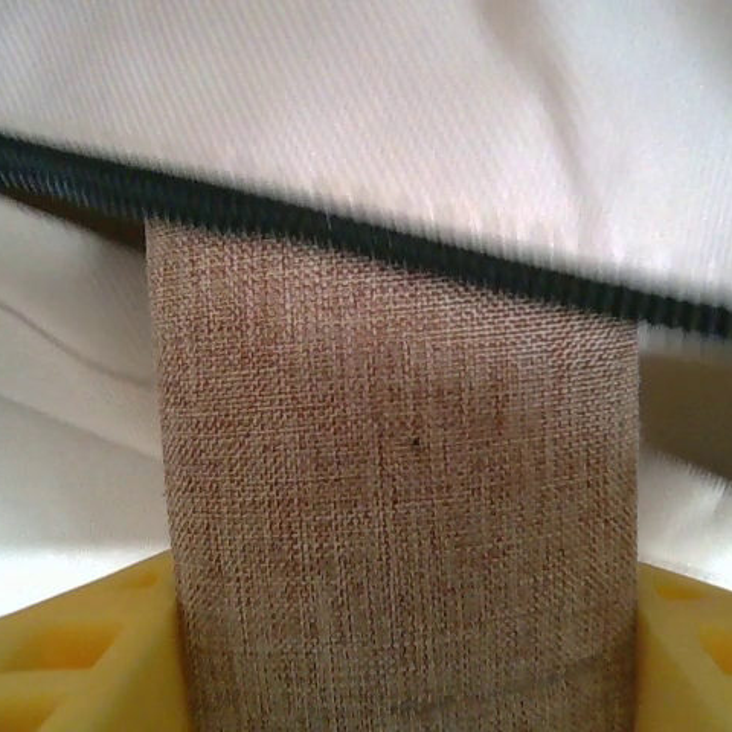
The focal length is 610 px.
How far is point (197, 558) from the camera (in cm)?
6.8
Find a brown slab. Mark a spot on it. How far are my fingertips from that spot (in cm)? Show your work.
Where the fingertips would meet: at (413, 589), depth ≈ 9.4 cm
Brown slab: at (400, 488), depth ≈ 6.7 cm
Ahead = object depth - fingertip depth = 6.7 - 9.4 = -2.7 cm
Right of the fingertips ≈ -0.2 cm
Down from the fingertips ≈ -2.1 cm
Straight-line distance = √(ahead² + right² + down²) = √((-2.7)² + (-0.2)² + (-2.1)²) = 3.4 cm
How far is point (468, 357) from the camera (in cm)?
6.7
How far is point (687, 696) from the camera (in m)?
0.062
